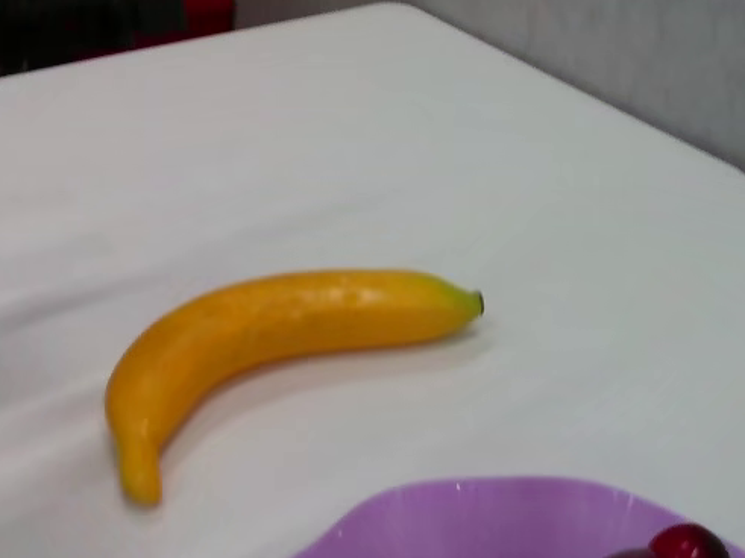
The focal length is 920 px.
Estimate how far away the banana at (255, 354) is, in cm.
42.9
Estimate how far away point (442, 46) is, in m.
0.81
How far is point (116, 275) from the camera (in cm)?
49.8
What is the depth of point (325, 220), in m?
0.56
